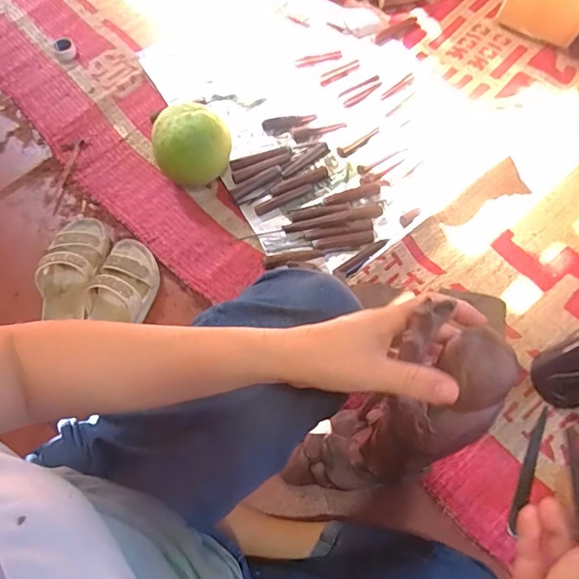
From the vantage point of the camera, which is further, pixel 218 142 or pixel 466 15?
pixel 466 15

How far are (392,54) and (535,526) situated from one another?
946 mm

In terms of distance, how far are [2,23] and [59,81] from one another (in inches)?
8.86

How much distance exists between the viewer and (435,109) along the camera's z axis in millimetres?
976

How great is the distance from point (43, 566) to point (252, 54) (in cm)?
100.5

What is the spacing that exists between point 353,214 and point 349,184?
0.06 m

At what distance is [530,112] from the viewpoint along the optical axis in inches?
39.34

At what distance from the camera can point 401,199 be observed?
2.871ft

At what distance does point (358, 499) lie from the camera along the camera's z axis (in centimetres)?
65.5

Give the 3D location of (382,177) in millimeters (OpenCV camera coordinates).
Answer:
(160, -193, 894)

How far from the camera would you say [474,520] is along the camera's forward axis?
653 millimetres

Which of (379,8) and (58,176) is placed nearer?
(58,176)

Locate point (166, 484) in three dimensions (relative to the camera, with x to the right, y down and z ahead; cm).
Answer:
(-11.2, 17.7, 40.5)

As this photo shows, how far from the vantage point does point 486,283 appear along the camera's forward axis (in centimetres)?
83.3

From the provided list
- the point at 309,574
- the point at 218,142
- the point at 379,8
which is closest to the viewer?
the point at 309,574

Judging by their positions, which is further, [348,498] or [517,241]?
[517,241]

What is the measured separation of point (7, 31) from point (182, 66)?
39.8 centimetres

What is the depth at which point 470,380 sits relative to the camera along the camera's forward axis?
33.4cm

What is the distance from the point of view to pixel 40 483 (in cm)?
24.7

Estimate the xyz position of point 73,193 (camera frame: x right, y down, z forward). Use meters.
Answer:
(-0.404, -0.174, 0.869)

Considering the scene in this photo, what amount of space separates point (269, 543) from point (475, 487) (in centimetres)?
30.9

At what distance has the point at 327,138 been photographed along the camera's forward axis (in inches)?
36.80

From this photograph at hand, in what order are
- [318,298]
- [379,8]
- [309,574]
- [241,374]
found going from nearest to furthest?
1. [241,374]
2. [318,298]
3. [309,574]
4. [379,8]
